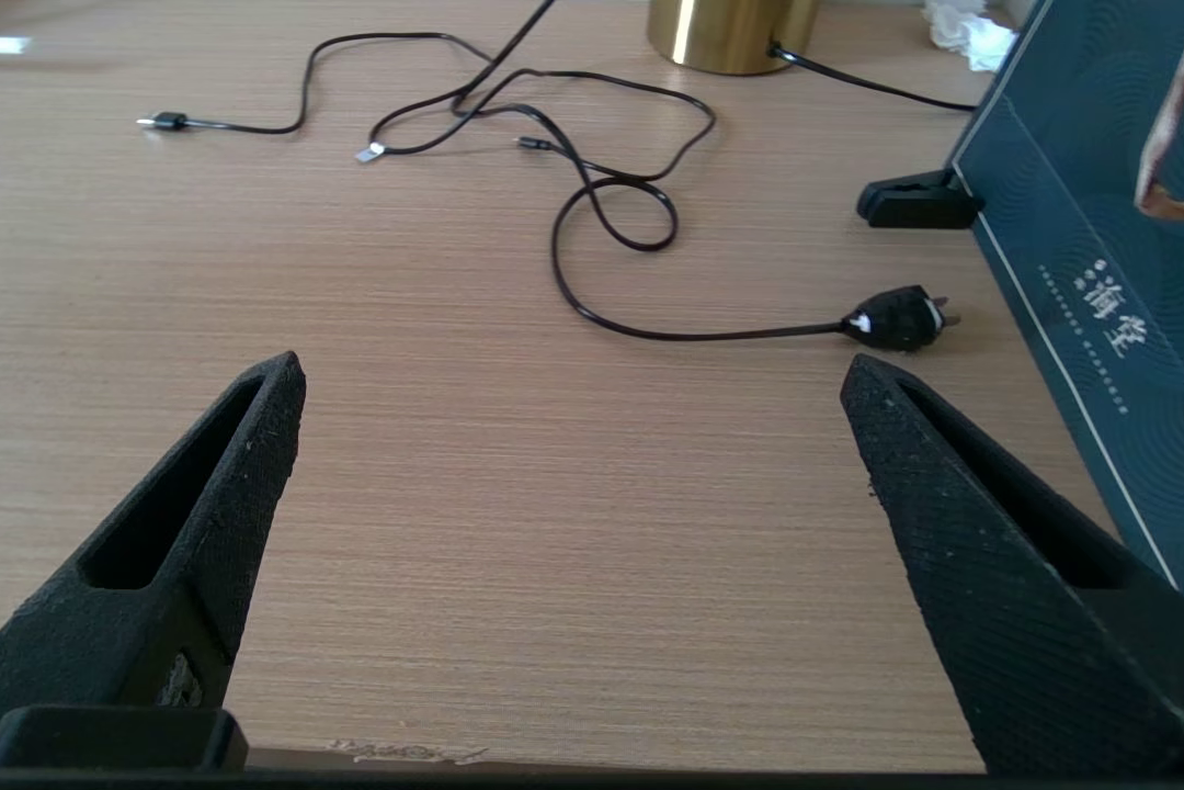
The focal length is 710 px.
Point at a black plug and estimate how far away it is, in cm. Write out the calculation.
Pixel: (898, 322)
Edge pixels: (883, 292), (912, 350)
Span in pixels = √((912 − 883)² + (350 − 292)²) = 65 px
True span ≈ 3.1 cm
Distance from the camera = focal length × true span / span in pixels = 710 × 3.1 / 65 = 33.9 cm
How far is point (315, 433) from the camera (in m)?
0.316
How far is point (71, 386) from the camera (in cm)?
33.1
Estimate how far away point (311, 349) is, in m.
0.344
